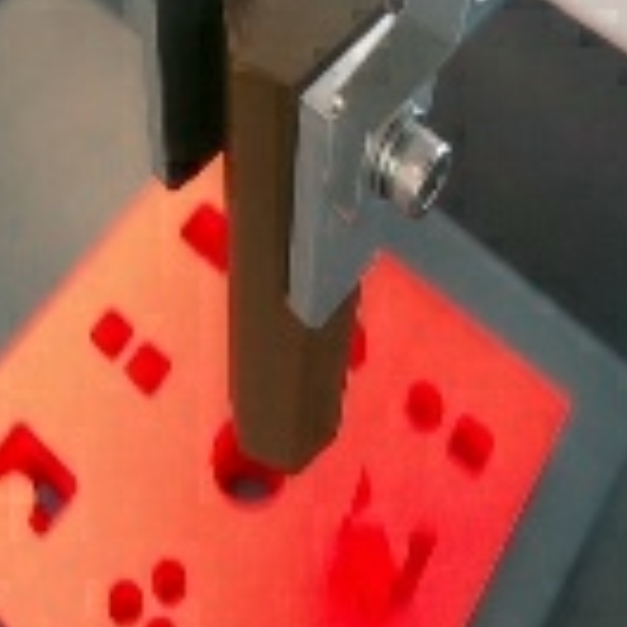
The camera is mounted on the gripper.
The camera depth at point 467,192 is 0.463m.
The board at 87,558 sits 0.315m from the camera.
In this photo, of point 325,486 and point 463,287, the more distant one is point 463,287.
From where the picture was taken, point 187,539 is about 0.324m away.
Seen from the camera, point 434,125 lies at a depth of 0.456m.
The camera depth at point 429,377 is 0.376m.
As the crow flies, the board at 87,558 to point 325,486 is 0.110m.
